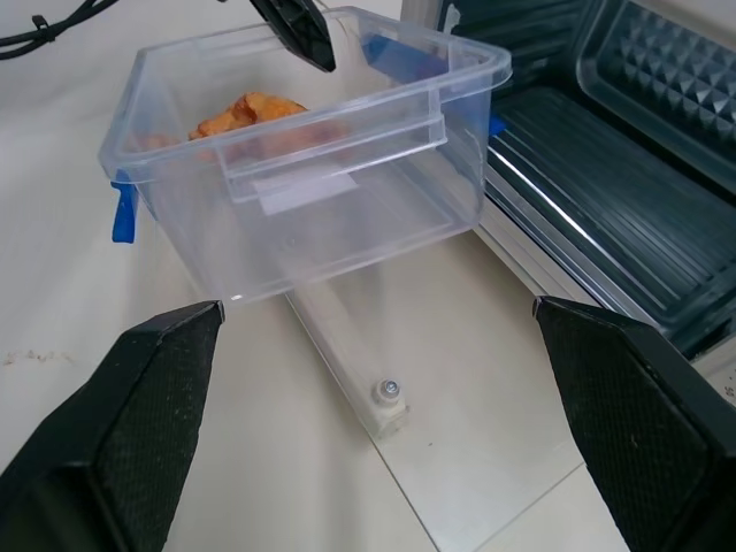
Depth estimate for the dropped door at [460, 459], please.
Roughly 22.1 cm.
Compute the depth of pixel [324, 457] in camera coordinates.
Roughly 21.8 cm.
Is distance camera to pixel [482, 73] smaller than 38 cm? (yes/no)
Yes.
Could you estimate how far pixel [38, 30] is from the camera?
Roughly 42.8 cm.
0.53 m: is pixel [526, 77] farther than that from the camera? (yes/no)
No.
